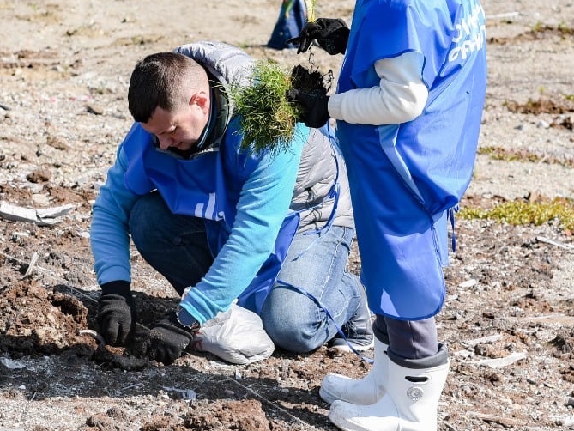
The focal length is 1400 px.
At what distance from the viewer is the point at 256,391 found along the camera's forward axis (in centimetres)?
449

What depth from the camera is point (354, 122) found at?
380 cm

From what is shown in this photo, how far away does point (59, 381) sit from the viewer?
439cm

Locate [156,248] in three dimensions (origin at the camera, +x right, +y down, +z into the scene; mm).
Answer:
(-440, 111, 4715)

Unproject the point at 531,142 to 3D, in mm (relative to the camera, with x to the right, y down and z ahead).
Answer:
(1502, -453, 8656)

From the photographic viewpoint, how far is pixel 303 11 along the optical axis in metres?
4.69

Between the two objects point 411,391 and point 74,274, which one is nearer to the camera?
point 411,391

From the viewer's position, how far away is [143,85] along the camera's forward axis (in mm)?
4041

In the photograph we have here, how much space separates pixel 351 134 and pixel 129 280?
3.38 feet

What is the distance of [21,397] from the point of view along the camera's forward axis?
167 inches

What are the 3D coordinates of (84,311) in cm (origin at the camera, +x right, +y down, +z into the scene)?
(-71, 33, 487)

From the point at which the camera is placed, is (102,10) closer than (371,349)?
No

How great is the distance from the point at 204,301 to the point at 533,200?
353 cm

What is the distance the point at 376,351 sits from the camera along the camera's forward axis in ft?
13.9

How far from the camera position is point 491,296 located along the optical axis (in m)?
5.85

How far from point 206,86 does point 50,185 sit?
289 cm

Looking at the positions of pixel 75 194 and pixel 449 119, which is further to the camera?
pixel 75 194

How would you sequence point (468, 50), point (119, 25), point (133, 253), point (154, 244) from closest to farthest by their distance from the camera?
point (468, 50)
point (154, 244)
point (133, 253)
point (119, 25)

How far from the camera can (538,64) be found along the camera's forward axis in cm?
1042

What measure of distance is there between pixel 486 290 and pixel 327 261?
1438mm

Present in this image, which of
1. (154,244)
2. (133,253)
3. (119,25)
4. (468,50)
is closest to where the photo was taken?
(468,50)

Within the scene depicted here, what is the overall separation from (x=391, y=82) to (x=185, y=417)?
1.21 m

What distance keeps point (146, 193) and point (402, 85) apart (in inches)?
50.3
